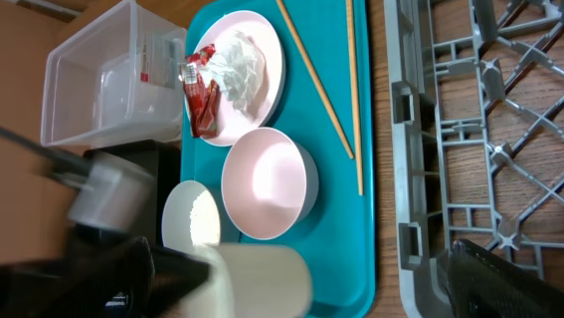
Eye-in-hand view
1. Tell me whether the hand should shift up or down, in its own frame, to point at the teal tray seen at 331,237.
down
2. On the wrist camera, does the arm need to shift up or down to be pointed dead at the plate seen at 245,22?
up
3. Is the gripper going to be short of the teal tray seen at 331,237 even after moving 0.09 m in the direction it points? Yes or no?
yes
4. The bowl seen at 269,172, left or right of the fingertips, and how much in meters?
0.038 m left
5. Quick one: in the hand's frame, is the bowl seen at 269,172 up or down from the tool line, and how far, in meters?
0.131 m down
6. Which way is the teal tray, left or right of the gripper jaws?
right
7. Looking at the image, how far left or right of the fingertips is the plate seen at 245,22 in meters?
0.075 m left
